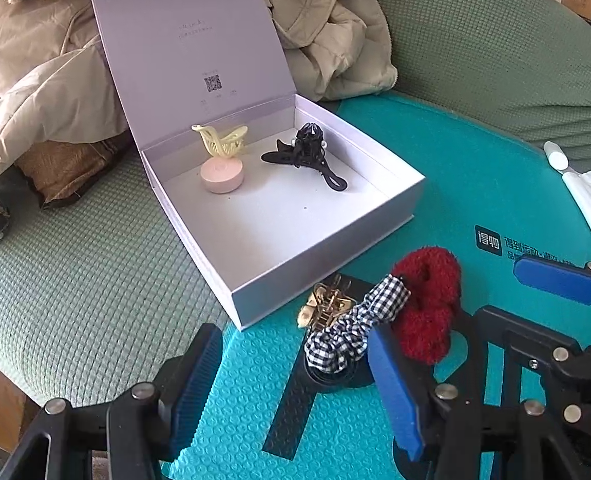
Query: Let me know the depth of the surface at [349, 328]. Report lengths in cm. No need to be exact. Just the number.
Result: 22
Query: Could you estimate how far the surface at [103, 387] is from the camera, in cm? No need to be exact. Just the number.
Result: 22
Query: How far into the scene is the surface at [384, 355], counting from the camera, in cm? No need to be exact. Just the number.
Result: 10
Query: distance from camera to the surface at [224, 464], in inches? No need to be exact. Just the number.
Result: 7
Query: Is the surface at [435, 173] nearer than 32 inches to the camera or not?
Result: Yes.
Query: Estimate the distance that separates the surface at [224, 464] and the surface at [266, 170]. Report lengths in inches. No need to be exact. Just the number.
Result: 13
